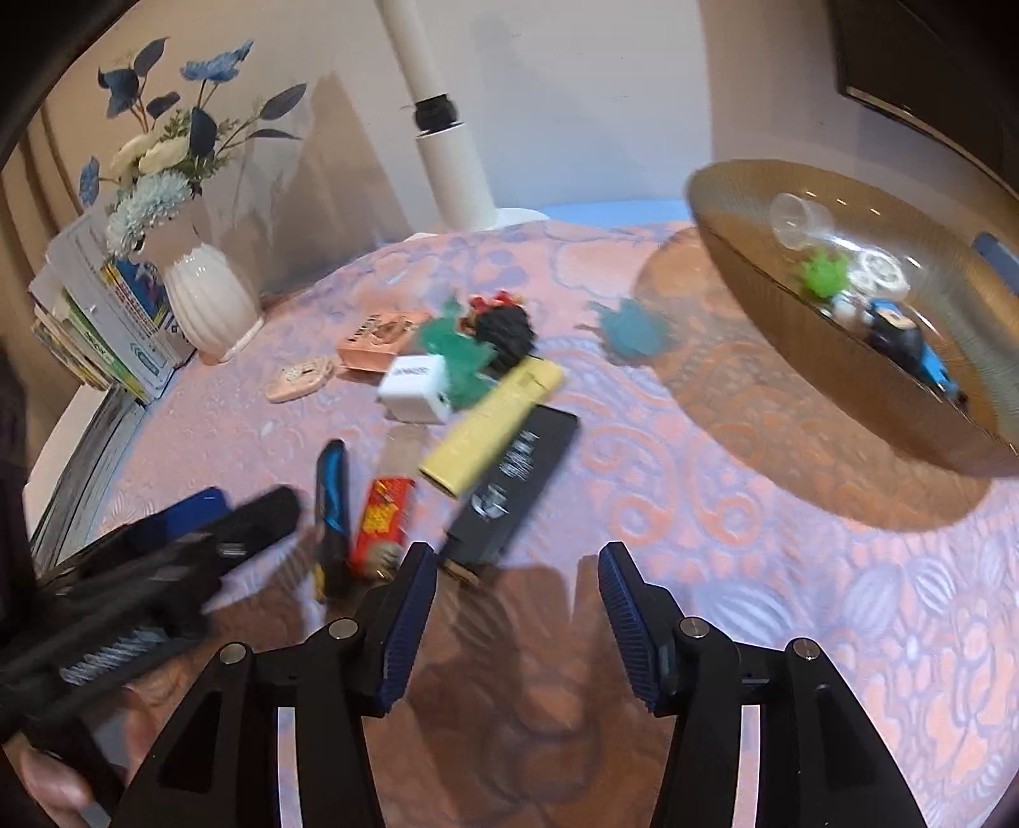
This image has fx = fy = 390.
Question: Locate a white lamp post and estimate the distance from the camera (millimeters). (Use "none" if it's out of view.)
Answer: (446,159), 245 mm

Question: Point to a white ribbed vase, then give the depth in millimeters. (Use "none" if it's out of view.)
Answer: (210,302), 268 mm

